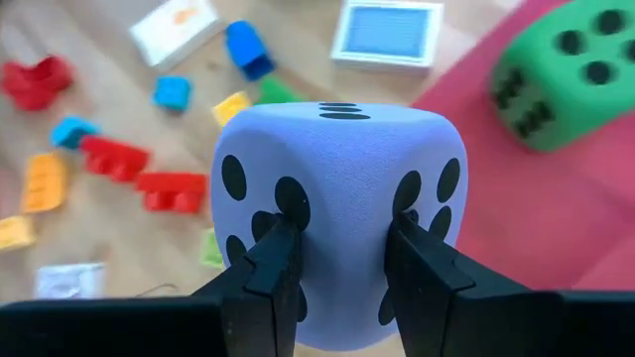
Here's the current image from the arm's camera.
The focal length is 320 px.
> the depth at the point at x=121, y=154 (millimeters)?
327 mm, roughly.
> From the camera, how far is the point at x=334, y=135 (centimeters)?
Approximately 8.5 cm.
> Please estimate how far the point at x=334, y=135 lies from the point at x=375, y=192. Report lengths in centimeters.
It comes to 1.8 cm.
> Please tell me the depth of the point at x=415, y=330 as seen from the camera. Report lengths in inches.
Somewhere near 3.0 in.
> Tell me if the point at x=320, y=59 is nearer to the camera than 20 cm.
Nope.
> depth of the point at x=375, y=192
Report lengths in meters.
The camera is 0.085 m from the point at x=375, y=192.
